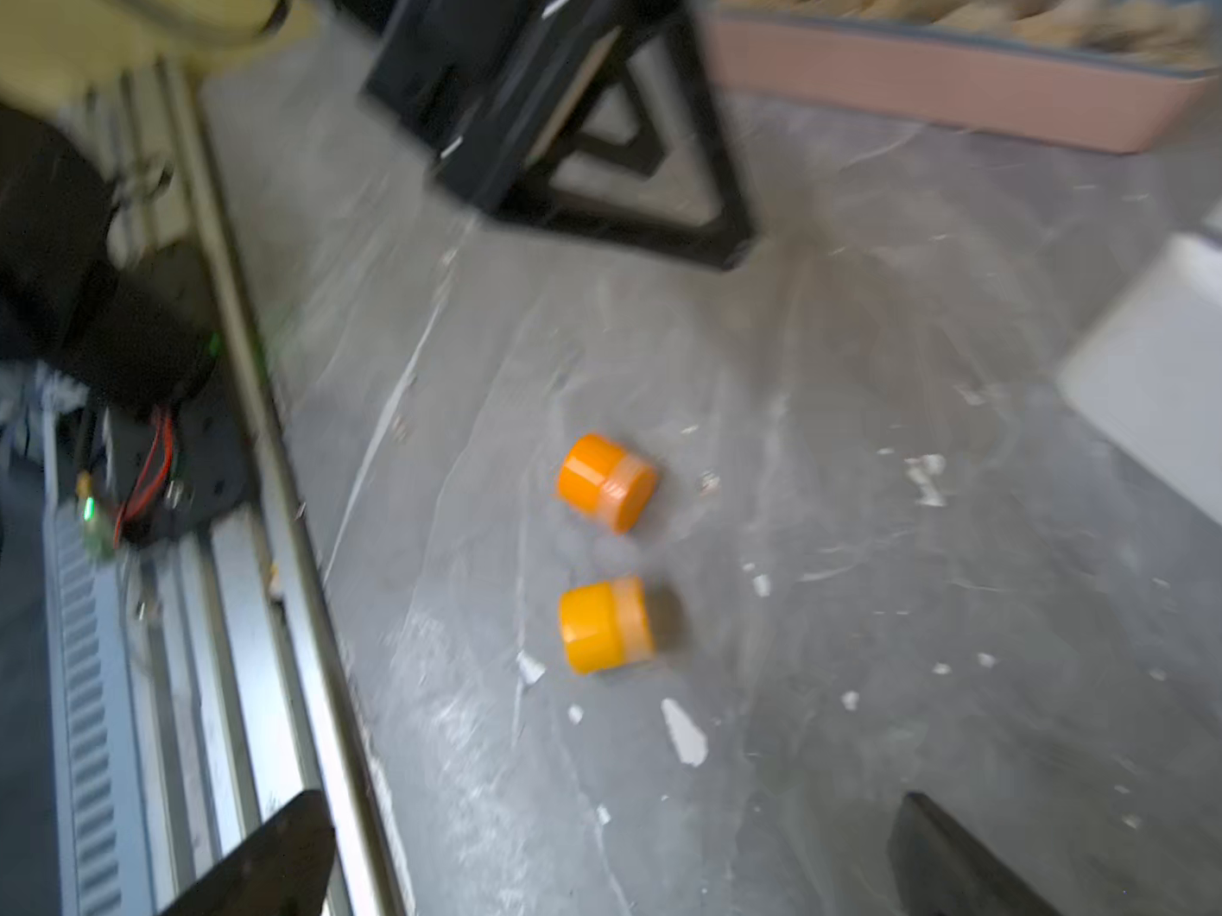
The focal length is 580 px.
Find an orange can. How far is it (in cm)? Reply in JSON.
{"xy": [609, 481], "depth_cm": 25.4}
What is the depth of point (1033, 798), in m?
0.22
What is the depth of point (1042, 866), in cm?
21.2
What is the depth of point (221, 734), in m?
0.26
